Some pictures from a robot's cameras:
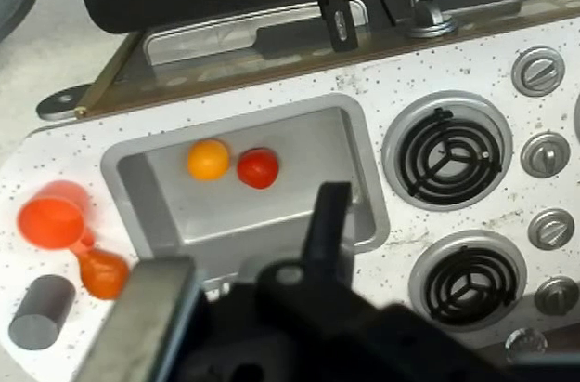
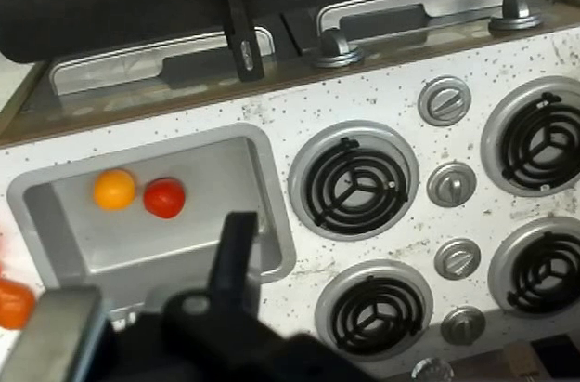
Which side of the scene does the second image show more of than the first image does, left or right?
Right
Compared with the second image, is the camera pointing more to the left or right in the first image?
Left
